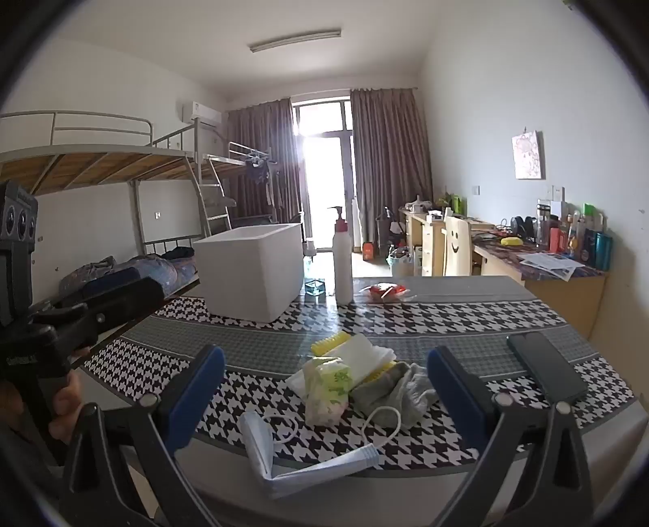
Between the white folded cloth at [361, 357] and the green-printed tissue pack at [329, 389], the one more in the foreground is the green-printed tissue pack.
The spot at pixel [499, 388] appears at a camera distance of 234 mm.
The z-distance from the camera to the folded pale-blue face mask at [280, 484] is 135 mm.
